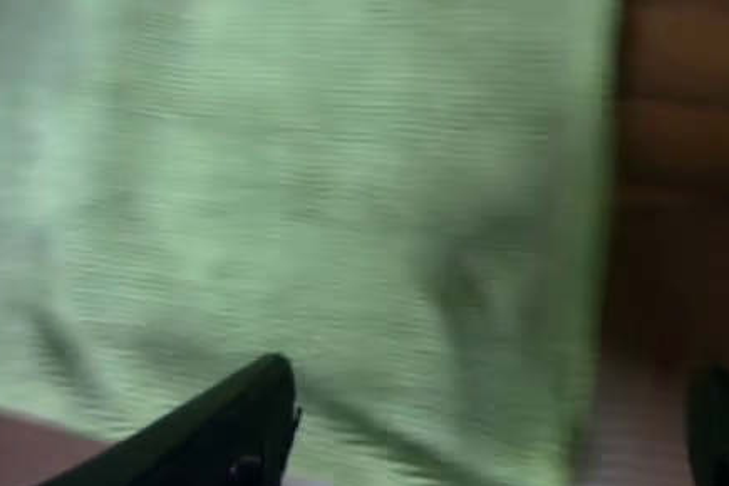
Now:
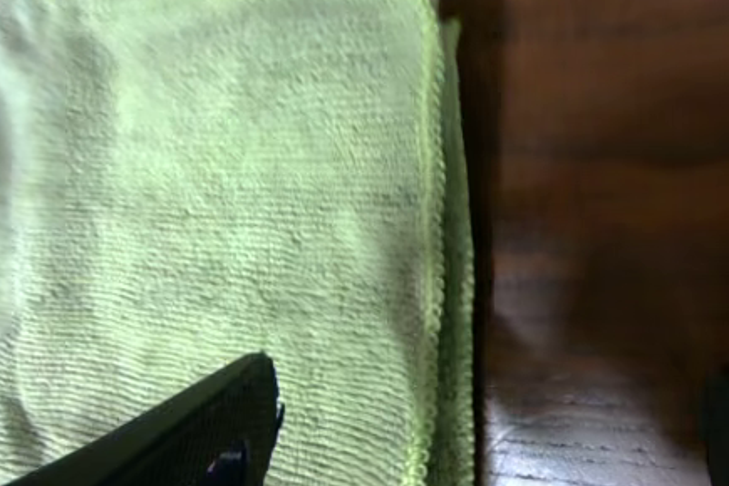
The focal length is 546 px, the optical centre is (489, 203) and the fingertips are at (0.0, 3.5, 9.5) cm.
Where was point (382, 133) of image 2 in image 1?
[538, 59]
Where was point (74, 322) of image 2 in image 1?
[132, 232]
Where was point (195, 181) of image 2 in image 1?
[298, 95]
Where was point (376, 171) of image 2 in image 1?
[528, 94]
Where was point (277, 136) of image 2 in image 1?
[410, 56]
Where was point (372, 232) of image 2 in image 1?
[514, 153]
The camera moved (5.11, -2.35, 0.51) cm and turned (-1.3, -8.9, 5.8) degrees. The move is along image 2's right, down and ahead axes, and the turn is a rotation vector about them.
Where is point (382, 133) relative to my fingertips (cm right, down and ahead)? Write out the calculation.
Same point in image 1: (538, 59)
Lens distortion: small
With the camera's turn undone = (538, 59) rotated by (1.3, 8.9, -5.8) degrees = (610, 33)
Disparity in x = 610 − 382 = 228 px
Pixels from centre = 610 − 489 = 121 px
Depth = (focal length × move right − pixels from centre × move ahead) ÷ disparity = (546 × 5.11 − 121 × 0.51) ÷ 228 = (2790.06 − 61.71) ÷ 228 = 2728.35 ÷ 228 = 12.0 cm
Right of the camera = (x − centre x) × depth ÷ focal length = (382 − 489) × 12.0 ÷ 546 = -2.4 cm
Down from the camera = (y − centre y) × depth ÷ focal length = (133 − 203) × 12.0 ÷ 546 = -1.5 cm
From the fingertips = (right, down, depth) − fingertips = (-2.4, -1.5, 12.0) − (0.0, 3.5, 9.5) = (-2.4, -5.0, 2.5) cm
Between the fingers? no
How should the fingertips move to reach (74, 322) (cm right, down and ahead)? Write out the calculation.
Same point in image 1: (132, 232)
Lens distortion: small
With the camera's turn undone = (132, 232) rotated by (1.3, 8.9, -5.8) degrees = (247, 247)
Disparity in x = 247 − 74 = 173 px
Pixels from centre = 247 − 489 = -242 px
Depth = (focal length × move right − pixels from centre × move ahead) ÷ disparity = (546 × 5.11 − (-242) × 0.51) ÷ 173 = (2790.06 − (-123.42)) ÷ 173 = 2913.48 ÷ 173 = 16.8 cm
Right of the camera ≈ -13.0 cm
Down from the camera ≈ 3.7 cm
From the fingertips = (right, down, depth) − fingertips = (-13.0, 3.7, 16.8) − (0.0, 3.5, 9.5) = (-13.0, 0.2, 7.3) cm
Between the fingers? no
